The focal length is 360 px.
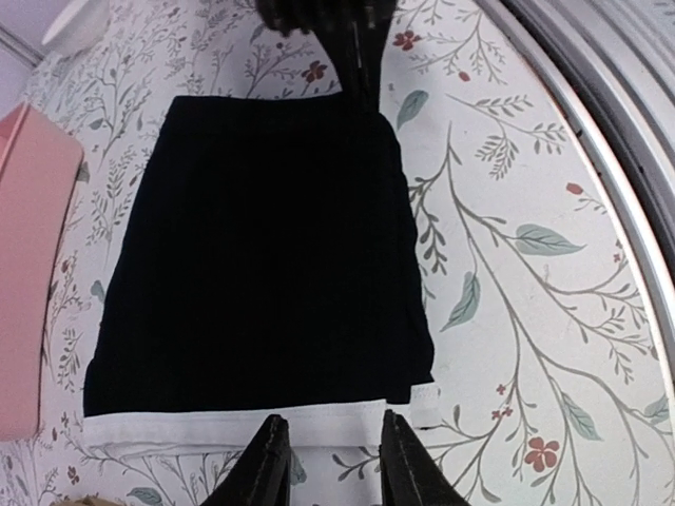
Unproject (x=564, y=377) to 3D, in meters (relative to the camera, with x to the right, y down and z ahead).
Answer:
(0.097, 0.055, 0.124)

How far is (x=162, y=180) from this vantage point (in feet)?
0.709

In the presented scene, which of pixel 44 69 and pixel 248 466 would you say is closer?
pixel 248 466

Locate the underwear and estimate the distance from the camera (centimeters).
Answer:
(265, 254), 17.8 centimeters

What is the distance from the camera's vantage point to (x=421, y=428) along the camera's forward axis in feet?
0.450

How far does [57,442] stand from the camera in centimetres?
20.3

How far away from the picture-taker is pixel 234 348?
0.167 meters

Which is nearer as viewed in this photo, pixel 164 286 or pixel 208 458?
pixel 208 458

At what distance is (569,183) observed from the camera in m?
0.145

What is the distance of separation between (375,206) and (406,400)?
0.291 ft

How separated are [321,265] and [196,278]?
0.233 feet

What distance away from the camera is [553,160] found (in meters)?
0.151

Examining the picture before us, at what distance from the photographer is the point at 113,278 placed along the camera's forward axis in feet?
0.656

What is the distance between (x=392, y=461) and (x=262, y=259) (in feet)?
0.396

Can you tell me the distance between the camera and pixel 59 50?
1.157ft

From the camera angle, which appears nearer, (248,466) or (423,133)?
(248,466)

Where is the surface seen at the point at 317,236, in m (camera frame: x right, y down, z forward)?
(-0.008, -0.005, 0.172)

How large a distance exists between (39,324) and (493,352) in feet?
1.095
